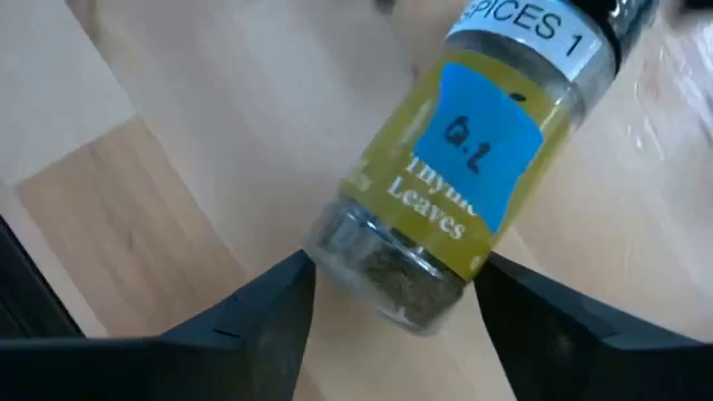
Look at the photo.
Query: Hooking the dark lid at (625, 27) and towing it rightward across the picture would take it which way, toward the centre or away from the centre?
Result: away from the centre
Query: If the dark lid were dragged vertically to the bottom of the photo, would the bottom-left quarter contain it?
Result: no
